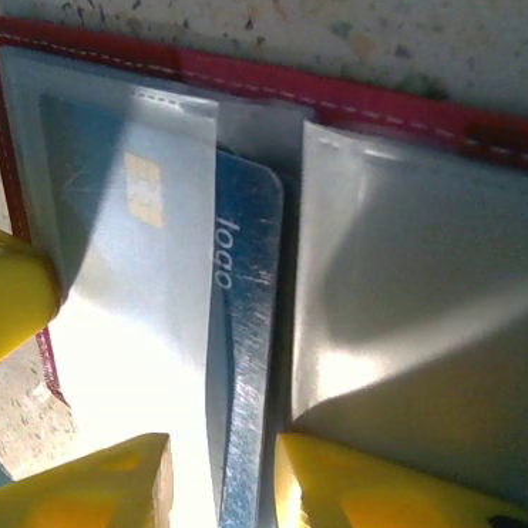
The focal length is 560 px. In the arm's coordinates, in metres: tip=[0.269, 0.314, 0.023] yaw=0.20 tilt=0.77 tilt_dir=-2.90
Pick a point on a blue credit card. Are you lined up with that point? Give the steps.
Blue credit card: pixel (244, 333)
Going straight down, the gripper lands at: (247, 440)
Error right in the picture ~ -0.002 m
Error up in the picture ~ 0.022 m
Picture right, in the arm's axes = (cos(yaw), sin(yaw)) = (cos(0.20), sin(0.20)) = (0.980, 0.199)
Picture up, in the arm's axes = (-sin(yaw), cos(yaw)) = (-0.199, 0.980)
Move = error right * picture right + error up * picture up = -0.002 * (0.980, 0.199) + 0.022 * (-0.199, 0.980) = (-0.006, 0.021) m
New position = tip + move = (0.269, 0.314) + (-0.006, 0.021) = (0.263, 0.335) m
Distance to move = sqrt((-0.006)**2 + 0.021**2) = 0.022 m
Lined up (within 0.02 m)? 0.022 >= 0.02, so no
